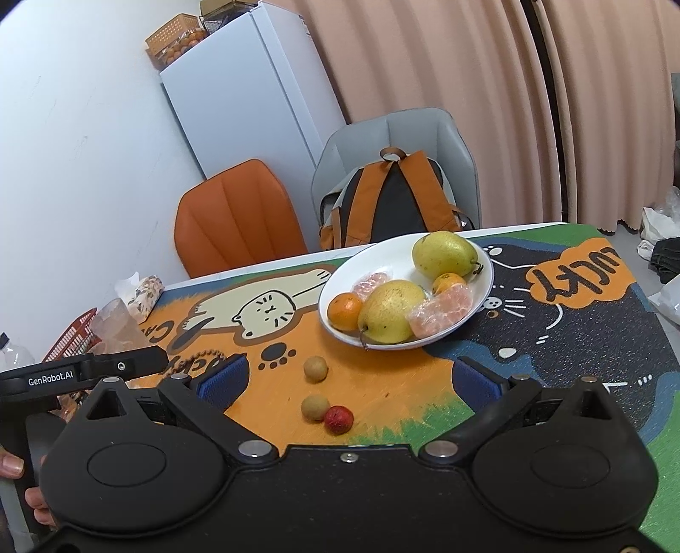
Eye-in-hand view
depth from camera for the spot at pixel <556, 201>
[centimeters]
Looks like 128.7 centimeters.
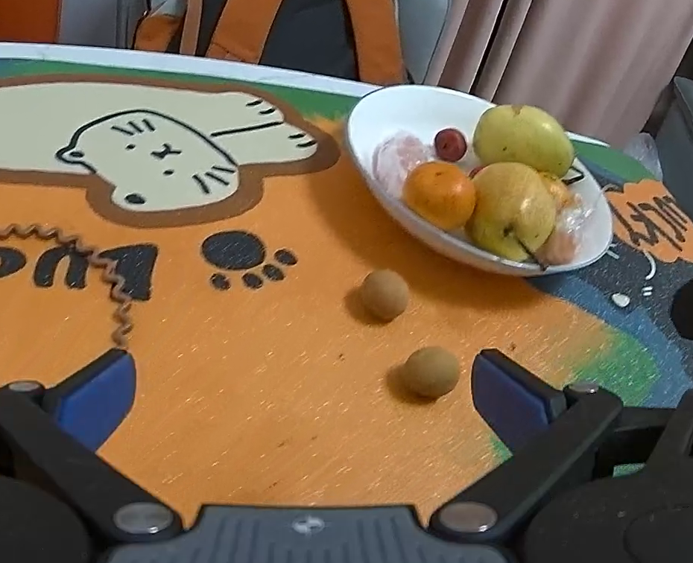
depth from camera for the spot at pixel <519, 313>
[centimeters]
Looks like 33.4 centimeters.
